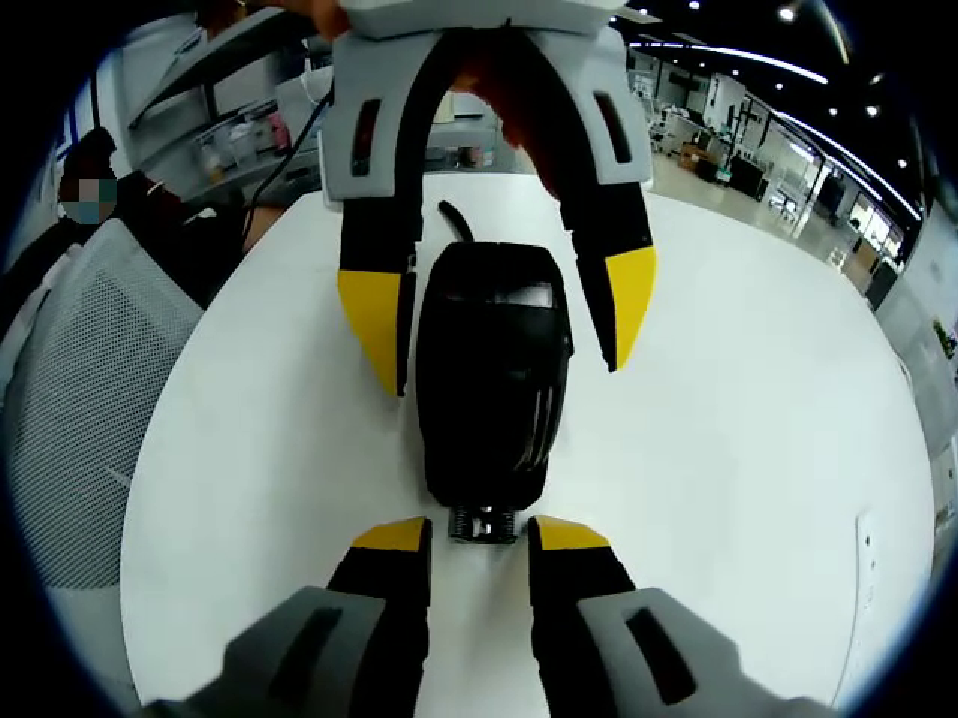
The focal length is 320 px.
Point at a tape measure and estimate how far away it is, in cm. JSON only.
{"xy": [496, 368], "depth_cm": 8.3}
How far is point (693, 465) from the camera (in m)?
0.140
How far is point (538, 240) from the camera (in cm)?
25.5
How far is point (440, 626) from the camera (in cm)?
9.9
